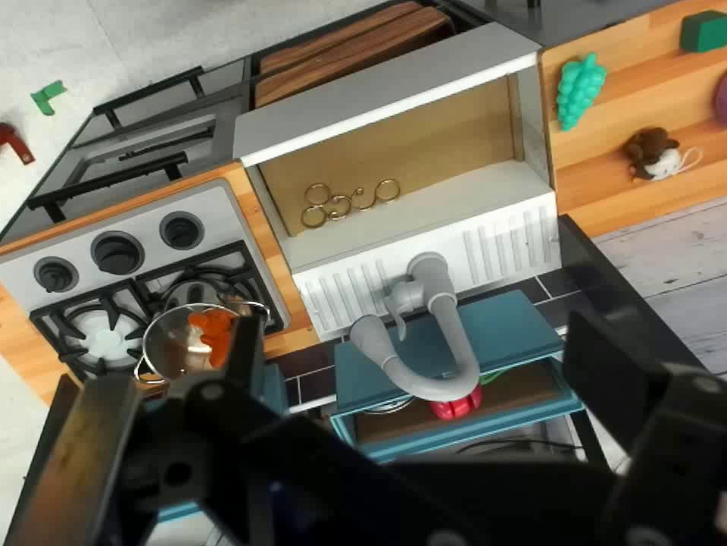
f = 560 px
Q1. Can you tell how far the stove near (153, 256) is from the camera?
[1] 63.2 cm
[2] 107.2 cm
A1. 1

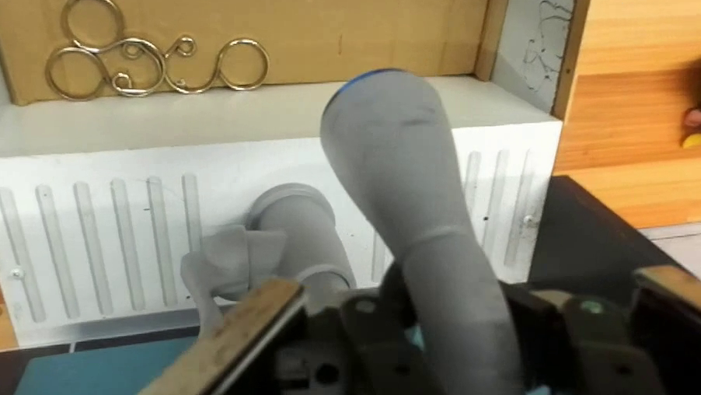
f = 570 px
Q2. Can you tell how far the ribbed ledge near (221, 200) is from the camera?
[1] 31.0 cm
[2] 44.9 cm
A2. 1

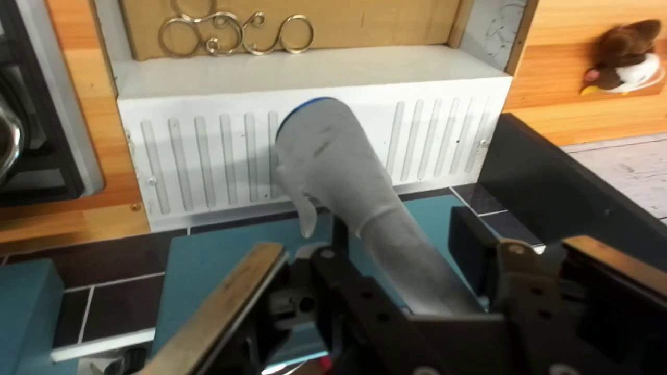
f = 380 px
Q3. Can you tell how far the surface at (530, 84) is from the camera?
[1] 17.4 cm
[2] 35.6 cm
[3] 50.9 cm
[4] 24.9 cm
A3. 2

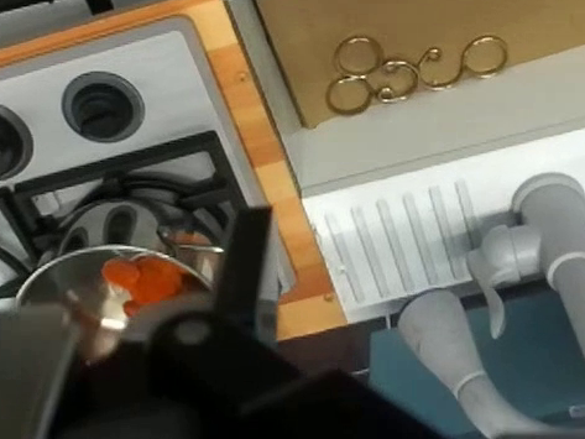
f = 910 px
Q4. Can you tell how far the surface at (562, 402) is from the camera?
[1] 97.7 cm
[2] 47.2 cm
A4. 2

